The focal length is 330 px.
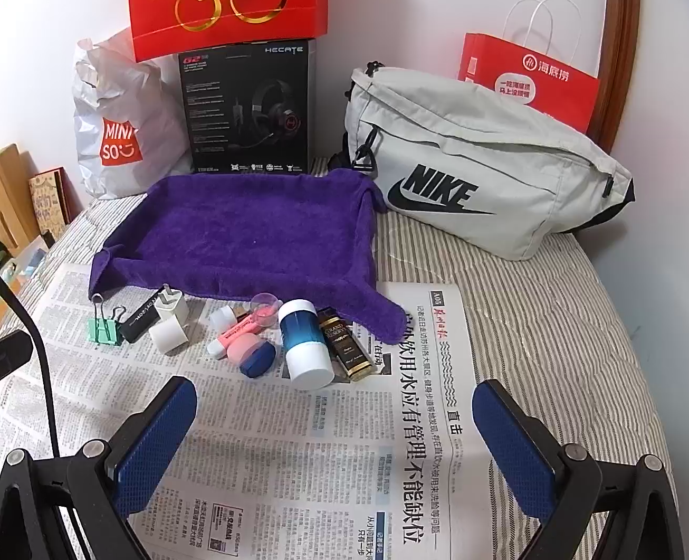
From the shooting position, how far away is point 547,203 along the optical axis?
328mm

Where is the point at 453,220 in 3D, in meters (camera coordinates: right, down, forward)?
(0.142, -0.078, 0.402)

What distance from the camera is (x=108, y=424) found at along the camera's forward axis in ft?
0.697

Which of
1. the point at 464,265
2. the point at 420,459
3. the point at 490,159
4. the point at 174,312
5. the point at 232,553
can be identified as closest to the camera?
the point at 232,553

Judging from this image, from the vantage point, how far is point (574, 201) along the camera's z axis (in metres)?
0.327

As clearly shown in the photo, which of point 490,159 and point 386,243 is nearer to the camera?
point 490,159

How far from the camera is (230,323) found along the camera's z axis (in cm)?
29.3

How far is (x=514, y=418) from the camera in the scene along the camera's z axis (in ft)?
0.261

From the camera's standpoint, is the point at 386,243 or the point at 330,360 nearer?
the point at 330,360

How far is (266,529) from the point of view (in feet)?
0.575

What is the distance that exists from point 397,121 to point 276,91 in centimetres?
18.9

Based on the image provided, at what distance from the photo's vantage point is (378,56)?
46.0cm

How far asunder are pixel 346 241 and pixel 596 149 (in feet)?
1.184

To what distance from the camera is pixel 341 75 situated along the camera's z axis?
1.604 feet

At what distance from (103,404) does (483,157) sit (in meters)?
0.492

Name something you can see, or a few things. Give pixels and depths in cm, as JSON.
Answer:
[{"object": "grey Nike bag", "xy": [481, 176], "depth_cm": 35.3}, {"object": "gold label", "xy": [348, 345], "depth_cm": 28.8}]

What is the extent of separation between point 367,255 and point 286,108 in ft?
0.928

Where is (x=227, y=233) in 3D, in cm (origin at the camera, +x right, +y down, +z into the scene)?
(-15.3, -6.2, 40.5)
